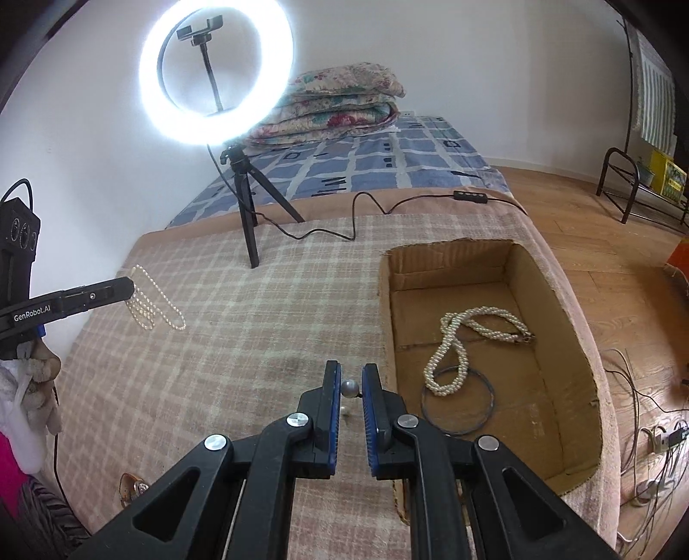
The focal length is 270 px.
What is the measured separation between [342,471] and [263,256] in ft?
1.156

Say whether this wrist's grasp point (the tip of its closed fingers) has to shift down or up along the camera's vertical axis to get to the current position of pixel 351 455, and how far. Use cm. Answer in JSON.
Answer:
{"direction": "down", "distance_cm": 10.3}

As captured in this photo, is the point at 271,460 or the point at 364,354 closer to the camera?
the point at 271,460

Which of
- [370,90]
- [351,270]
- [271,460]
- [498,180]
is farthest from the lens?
[370,90]

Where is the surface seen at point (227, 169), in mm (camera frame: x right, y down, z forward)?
(-538, -584, 1006)

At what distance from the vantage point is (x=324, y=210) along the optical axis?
1.633 feet

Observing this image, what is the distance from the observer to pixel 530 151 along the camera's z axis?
119.4 centimetres

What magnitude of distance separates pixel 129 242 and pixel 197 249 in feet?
1.110

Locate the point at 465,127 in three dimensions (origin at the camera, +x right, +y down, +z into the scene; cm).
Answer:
(70.1, -101.7, 121.3)

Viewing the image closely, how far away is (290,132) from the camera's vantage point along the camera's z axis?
94.8 cm

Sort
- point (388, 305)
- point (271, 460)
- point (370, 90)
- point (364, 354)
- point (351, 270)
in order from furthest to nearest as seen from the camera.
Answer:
point (370, 90)
point (351, 270)
point (364, 354)
point (388, 305)
point (271, 460)

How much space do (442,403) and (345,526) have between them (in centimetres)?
14.2

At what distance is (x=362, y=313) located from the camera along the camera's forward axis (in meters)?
0.314

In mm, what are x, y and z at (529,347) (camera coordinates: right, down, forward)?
(198, 52, 235)

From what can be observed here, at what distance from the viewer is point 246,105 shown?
270mm

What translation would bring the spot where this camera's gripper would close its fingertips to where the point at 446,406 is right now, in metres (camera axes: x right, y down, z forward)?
(0.090, 0.061, 0.088)

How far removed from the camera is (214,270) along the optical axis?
1.425 ft

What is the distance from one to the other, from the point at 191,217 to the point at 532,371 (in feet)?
2.866

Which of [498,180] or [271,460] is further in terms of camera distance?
[498,180]

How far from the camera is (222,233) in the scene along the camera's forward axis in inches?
20.38

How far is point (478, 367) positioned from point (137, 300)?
0.318 meters

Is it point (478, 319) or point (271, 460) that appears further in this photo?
point (478, 319)

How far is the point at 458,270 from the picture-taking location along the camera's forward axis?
11.64 inches

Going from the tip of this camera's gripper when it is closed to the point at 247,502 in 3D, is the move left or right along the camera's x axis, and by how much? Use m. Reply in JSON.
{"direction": "left", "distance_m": 0.024}

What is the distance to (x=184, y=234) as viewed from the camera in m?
0.565

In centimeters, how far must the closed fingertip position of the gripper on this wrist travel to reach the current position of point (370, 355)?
14.9

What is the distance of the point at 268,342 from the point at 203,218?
21.36 inches
